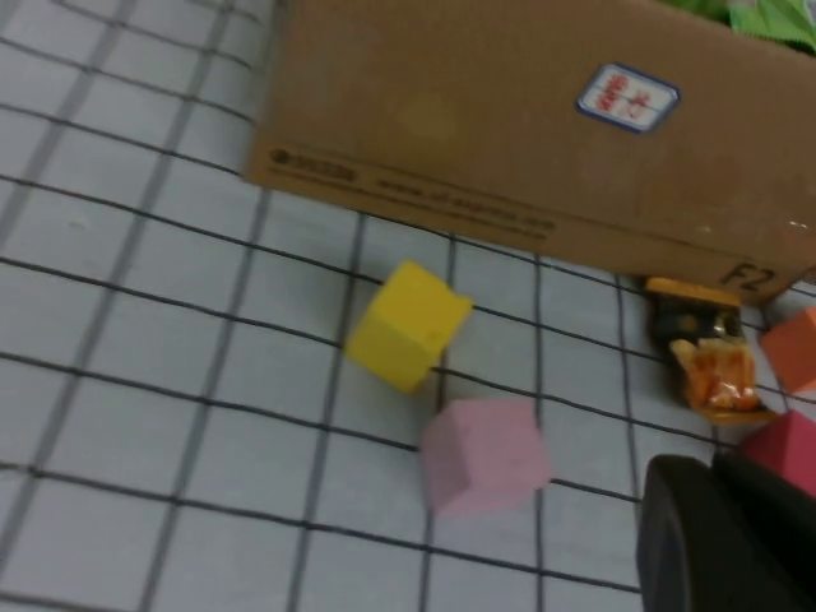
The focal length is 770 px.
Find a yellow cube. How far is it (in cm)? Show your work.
Location: (408, 325)
Edge pixels: (376, 374), (439, 278)
Size in the image = sqrt((439 - 376)**2 + (374 - 278)**2) = 115 px
Actual size ~ 5.0 cm
Depth = focal length * actual size / size in the image = 770 * 5.0 / 115 = 33.5 cm
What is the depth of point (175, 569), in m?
0.268
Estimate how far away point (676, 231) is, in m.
0.390
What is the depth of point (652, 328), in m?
0.414
